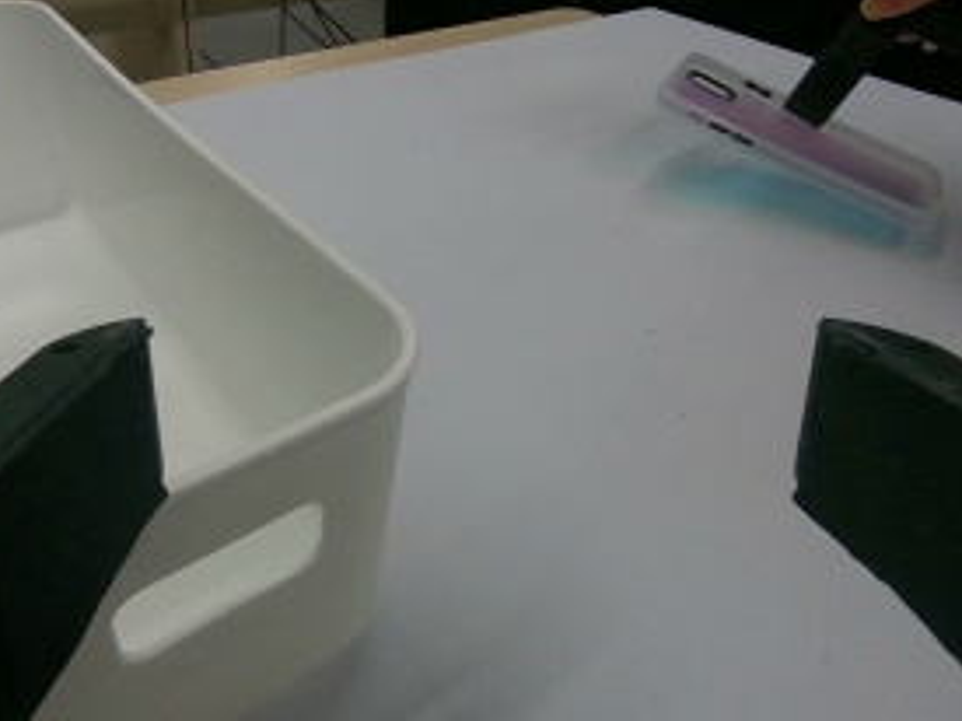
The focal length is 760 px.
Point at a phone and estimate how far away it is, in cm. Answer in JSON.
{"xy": [869, 173], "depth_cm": 38.5}
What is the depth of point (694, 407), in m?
0.280
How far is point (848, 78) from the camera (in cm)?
38.0
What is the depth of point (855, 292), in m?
0.336
